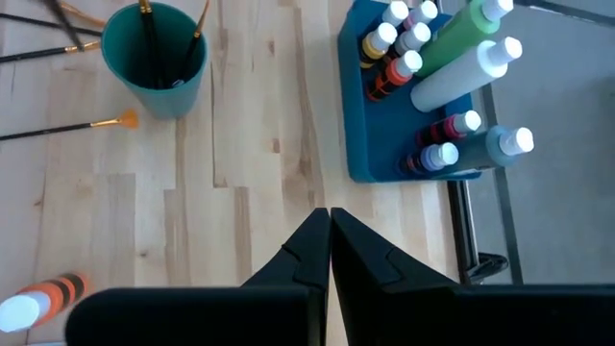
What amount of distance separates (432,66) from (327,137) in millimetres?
200

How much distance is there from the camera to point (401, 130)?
48.8cm

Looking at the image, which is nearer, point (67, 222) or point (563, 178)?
point (67, 222)

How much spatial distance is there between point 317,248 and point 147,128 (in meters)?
0.365

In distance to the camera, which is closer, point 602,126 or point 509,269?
point 509,269

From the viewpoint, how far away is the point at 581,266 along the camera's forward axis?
175.6 centimetres

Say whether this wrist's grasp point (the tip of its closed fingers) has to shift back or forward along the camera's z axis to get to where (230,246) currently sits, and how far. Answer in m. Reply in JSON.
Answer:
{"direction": "forward", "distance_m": 0.274}

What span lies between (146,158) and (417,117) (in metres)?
0.397

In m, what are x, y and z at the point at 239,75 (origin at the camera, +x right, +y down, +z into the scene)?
(-0.089, -0.129, 0.422)

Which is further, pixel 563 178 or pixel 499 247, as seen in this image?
pixel 563 178

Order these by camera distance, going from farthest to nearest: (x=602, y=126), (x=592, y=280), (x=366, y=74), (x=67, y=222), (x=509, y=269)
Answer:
1. (x=602, y=126)
2. (x=592, y=280)
3. (x=509, y=269)
4. (x=366, y=74)
5. (x=67, y=222)

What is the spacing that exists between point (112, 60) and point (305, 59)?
25.7 centimetres

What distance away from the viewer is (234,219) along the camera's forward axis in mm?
390

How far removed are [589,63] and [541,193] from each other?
1058 millimetres

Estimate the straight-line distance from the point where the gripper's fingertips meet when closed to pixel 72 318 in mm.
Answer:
83

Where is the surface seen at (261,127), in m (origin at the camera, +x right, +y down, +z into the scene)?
(-0.059, -0.058, 0.420)

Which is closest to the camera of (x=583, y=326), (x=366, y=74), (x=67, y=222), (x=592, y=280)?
(x=583, y=326)

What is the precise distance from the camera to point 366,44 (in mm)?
406

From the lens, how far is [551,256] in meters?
1.699

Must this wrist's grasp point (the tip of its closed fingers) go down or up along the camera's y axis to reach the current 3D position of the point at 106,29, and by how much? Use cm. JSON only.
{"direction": "up", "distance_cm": 13.8}

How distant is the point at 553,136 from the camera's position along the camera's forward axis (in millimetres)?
1853

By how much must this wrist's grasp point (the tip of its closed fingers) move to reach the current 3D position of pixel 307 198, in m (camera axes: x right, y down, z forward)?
(-0.008, 0.019, 0.315)

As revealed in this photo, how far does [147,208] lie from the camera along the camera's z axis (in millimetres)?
362

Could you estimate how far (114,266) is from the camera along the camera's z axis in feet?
1.121

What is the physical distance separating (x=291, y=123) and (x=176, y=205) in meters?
0.183

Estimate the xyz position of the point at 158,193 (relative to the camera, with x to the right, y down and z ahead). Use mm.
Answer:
(-174, 27, 367)

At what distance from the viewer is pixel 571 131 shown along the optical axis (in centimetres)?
190.7
